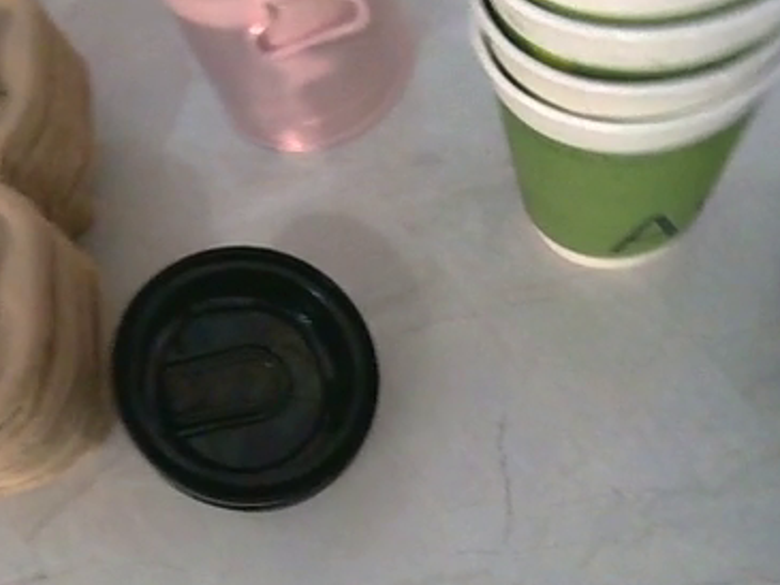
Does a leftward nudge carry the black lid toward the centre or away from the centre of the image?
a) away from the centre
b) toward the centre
a) away from the centre
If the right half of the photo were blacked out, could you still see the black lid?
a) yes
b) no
a) yes
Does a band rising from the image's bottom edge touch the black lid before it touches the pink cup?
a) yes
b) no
a) yes
